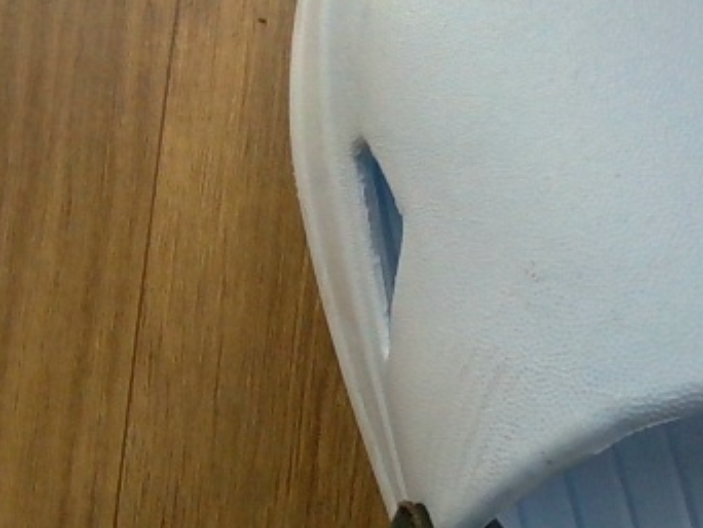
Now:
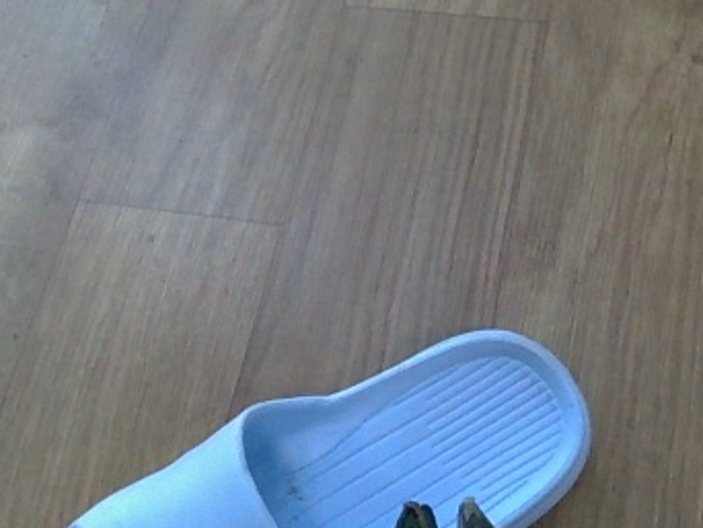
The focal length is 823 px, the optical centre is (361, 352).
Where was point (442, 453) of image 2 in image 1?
out of view
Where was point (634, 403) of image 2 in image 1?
out of view
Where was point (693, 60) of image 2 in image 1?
out of view
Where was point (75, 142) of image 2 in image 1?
out of view
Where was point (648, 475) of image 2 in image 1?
out of view
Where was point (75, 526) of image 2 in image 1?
out of view
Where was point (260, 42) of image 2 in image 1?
out of view
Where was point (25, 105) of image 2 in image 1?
out of view
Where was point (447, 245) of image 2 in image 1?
out of view
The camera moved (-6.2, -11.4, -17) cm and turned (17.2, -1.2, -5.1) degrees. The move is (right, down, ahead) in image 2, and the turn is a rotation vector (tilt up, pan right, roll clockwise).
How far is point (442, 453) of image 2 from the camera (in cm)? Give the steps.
Same point in image 1: out of view, so can't triangulate
Depth by eye ≈ 34.2 cm
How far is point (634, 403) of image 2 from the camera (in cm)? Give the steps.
Same point in image 1: out of view, so can't triangulate
Depth by eye ≈ 35.3 cm
